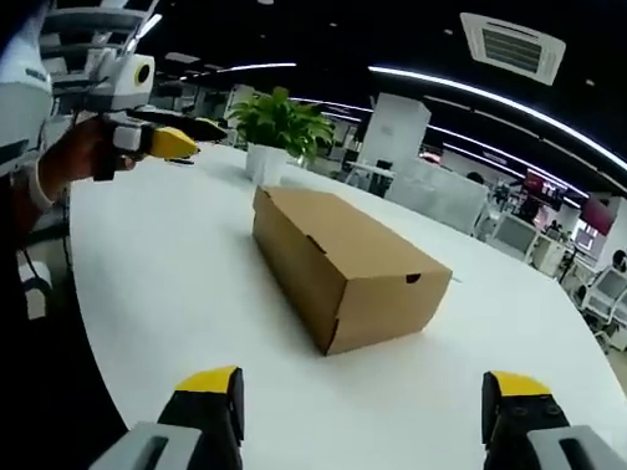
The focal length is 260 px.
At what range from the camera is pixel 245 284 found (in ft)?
1.06

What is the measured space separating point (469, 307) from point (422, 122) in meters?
5.36

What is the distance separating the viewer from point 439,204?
1.11 metres

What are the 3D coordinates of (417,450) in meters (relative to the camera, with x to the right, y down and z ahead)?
(0.077, 0.173, 0.144)

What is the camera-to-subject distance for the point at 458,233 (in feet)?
3.09

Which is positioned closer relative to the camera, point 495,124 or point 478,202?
point 478,202

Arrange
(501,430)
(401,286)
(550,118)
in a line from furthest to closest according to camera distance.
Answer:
(550,118)
(401,286)
(501,430)

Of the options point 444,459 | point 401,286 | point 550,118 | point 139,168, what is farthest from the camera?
point 550,118

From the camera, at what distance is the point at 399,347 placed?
0.27 metres

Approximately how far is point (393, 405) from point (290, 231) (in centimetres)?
21.4

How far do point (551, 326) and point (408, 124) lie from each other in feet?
17.31

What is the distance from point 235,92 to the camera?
5358 mm

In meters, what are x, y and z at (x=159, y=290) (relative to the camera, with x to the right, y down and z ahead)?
(-0.183, 0.060, 0.265)

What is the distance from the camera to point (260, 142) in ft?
2.65

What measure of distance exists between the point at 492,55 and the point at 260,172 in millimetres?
2851

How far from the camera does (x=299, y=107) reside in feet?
2.60

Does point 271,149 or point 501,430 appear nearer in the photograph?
point 501,430

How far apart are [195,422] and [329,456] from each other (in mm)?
132

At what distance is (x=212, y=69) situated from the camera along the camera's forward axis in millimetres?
4849

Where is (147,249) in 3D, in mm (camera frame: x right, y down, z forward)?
(-251, 15, 334)

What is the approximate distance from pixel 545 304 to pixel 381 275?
0.63m

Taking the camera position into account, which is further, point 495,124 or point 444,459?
point 495,124

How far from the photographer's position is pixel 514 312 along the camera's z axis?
0.40 meters
